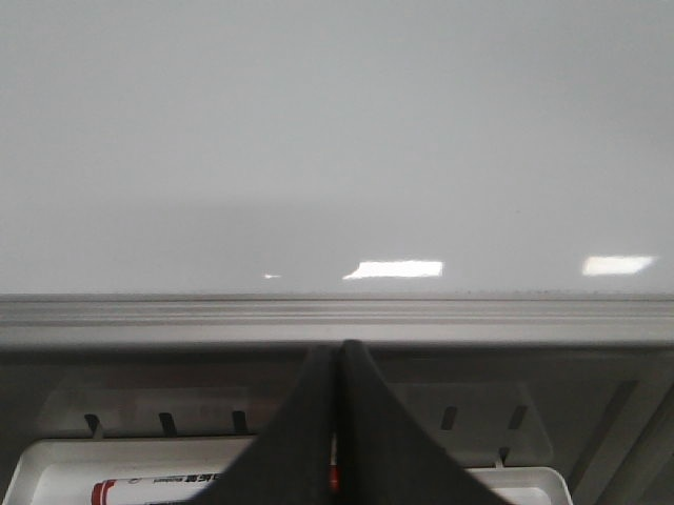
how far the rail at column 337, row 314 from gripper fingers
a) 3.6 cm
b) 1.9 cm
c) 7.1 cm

c)

